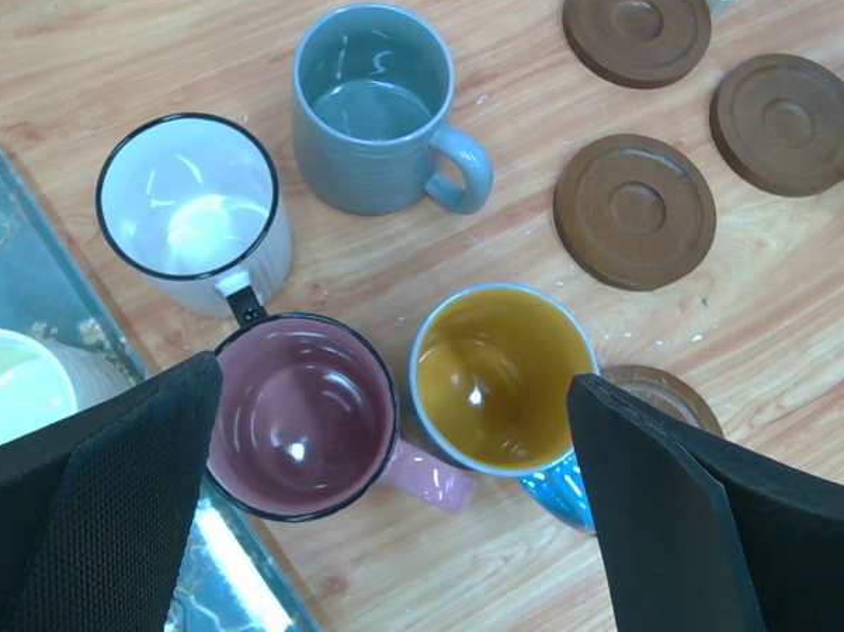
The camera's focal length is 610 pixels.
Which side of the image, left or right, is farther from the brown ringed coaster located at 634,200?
left
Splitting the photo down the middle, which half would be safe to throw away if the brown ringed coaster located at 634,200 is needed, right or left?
left
